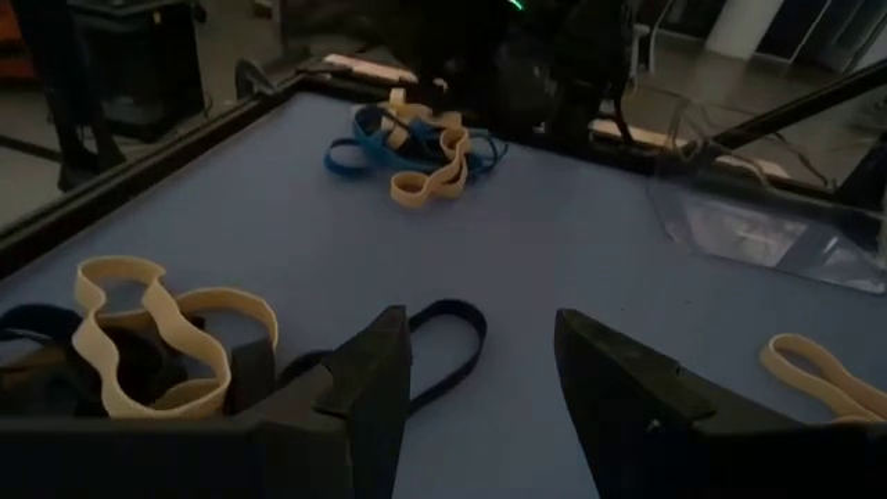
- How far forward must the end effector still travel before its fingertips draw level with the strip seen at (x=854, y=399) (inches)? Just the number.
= 6.7
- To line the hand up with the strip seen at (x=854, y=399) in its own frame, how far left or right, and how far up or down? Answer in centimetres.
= 28.4 right, then 15.3 down
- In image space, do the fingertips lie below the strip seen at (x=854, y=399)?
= no
